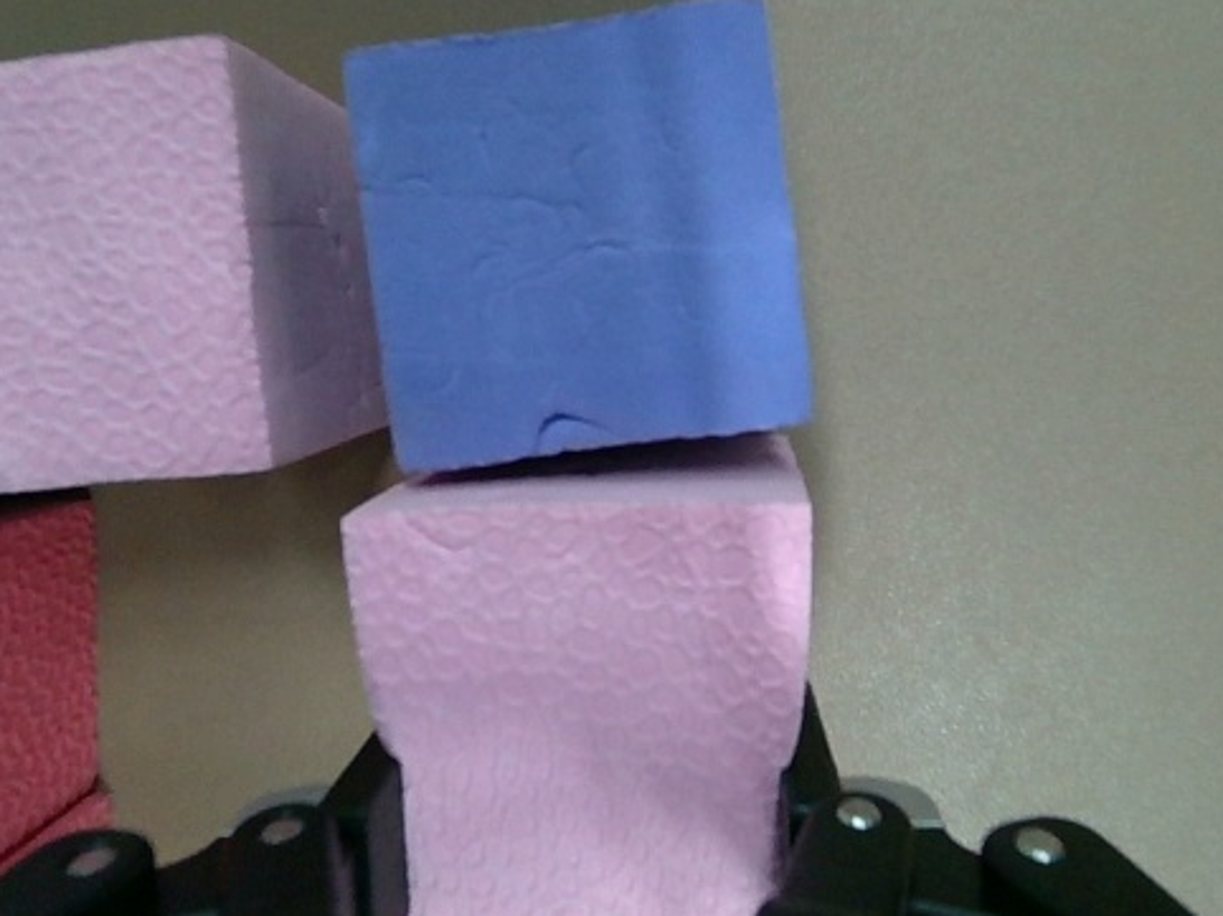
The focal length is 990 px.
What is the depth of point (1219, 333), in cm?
18.9
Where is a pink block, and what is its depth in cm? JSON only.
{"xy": [582, 633], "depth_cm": 12.6}
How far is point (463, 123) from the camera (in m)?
0.134
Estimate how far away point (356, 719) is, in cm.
19.6
